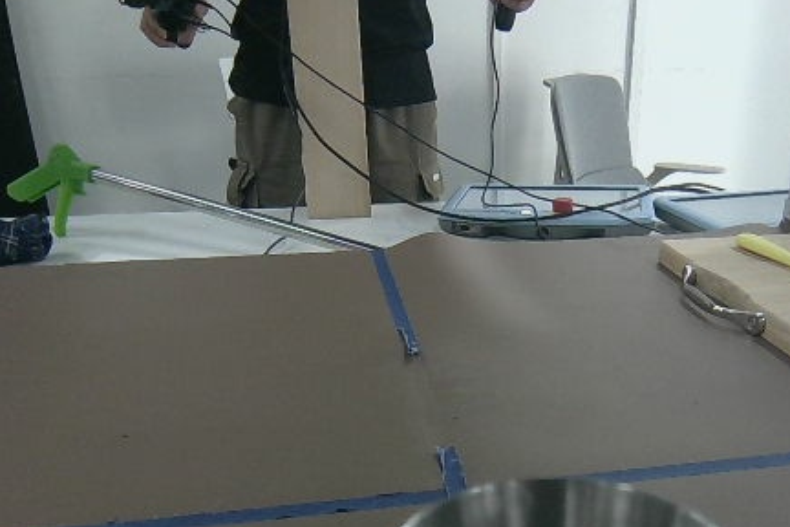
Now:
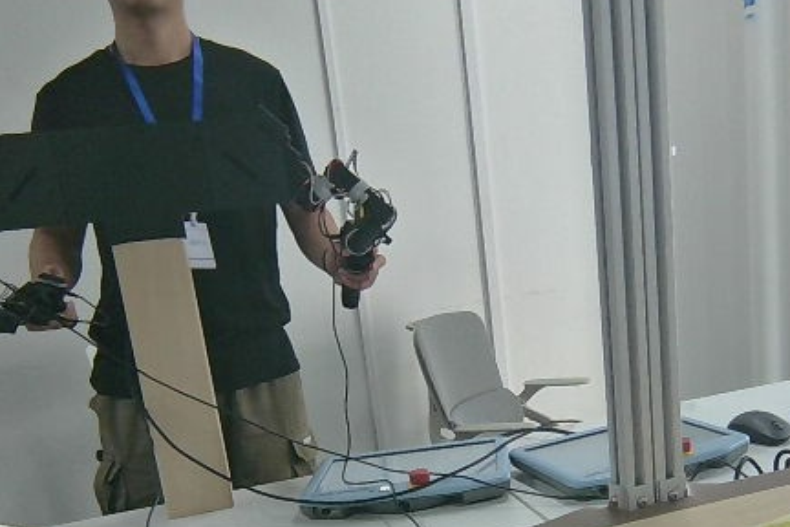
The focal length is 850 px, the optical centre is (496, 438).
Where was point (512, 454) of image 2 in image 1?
[657, 202]
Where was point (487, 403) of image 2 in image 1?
[616, 178]
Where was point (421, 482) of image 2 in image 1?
[564, 210]
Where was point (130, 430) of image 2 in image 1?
[266, 140]
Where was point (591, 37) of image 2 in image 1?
out of view
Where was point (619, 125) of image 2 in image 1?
out of view
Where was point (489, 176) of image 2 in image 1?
out of view
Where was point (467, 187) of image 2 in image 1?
out of view
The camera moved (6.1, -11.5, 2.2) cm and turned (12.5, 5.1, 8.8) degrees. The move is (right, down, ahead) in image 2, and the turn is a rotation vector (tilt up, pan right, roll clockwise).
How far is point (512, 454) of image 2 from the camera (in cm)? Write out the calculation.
In image 1: (657, 202)
Lens distortion: small
Without the rotation = (657, 202) rotated by (-12.5, -5.1, -8.8) degrees = (553, 379)
Disparity in y = 379 - 454 = -75 px
Pixels from centre = 379 - 438 = -59 px
Depth = (focal length * move down - pixels from centre * move ahead) / disparity = (850 * (-11.5) - (-59) * 2.2) / (-75) = (-9775 - (-129.8)) / (-75) = -9645.2 / (-75) = 128.6 cm
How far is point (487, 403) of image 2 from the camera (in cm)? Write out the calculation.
In image 1: (616, 178)
Lens distortion: small
Without the rotation = (616, 178) rotated by (-12.5, -5.1, -8.8) degrees = (511, 363)
Disparity in y = 363 - 403 = -40 px
Pixels from centre = 363 - 438 = -75 px
Depth = (focal length * move down - pixels from centre * move ahead) / disparity = (850 * (-11.5) - (-75) * 2.2) / (-40) = (-9775 - (-165)) / (-40) = -9610 / (-40) = 240.2 cm
